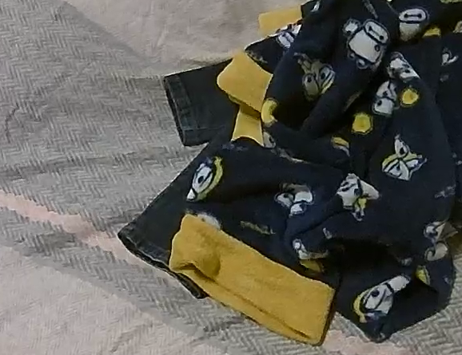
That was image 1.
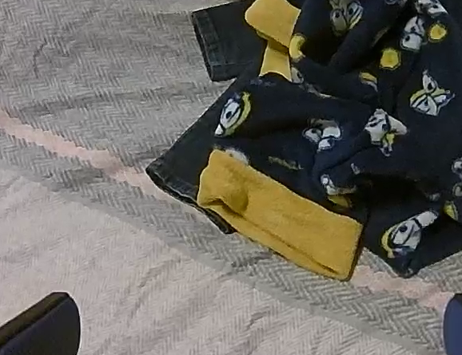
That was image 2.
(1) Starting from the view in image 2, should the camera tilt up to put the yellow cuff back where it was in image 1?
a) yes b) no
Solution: a
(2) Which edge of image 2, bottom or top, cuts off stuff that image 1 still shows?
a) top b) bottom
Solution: a
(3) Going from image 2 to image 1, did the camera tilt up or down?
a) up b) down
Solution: a
